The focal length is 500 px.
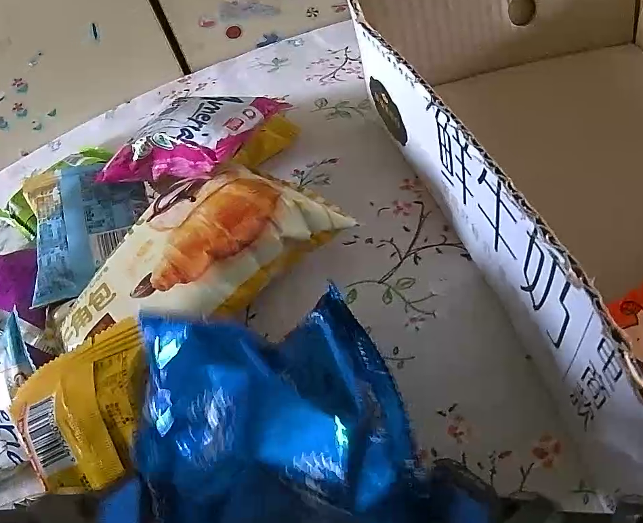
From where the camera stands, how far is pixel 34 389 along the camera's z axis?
0.521 feet

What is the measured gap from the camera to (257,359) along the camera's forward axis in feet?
0.40

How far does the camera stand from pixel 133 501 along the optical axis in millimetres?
99

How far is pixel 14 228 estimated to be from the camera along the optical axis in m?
0.29

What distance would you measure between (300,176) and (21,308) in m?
0.15

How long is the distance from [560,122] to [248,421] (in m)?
0.21

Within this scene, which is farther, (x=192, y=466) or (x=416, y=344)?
(x=416, y=344)

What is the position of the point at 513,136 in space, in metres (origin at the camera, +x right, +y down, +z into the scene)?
(0.091, -0.062, 0.225)

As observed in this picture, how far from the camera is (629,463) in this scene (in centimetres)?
10.4

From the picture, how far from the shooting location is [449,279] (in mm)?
194

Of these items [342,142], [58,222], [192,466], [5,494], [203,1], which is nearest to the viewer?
[192,466]

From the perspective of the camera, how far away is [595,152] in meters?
0.21

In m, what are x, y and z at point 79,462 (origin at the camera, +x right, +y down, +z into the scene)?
(-0.082, 0.065, 0.146)

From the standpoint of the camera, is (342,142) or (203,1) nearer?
(342,142)

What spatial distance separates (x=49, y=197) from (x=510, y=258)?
0.705ft

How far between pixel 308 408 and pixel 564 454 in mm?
93

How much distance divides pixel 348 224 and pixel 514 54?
0.15 m

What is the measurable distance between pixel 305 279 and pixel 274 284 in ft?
0.04

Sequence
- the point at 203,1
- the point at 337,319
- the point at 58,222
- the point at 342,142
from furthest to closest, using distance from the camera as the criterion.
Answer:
the point at 203,1 > the point at 342,142 > the point at 58,222 > the point at 337,319

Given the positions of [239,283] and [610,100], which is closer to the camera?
[239,283]

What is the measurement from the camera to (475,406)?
0.16 metres

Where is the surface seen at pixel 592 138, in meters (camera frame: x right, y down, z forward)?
(0.132, -0.065, 0.217)

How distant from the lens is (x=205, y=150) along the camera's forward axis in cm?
20.0
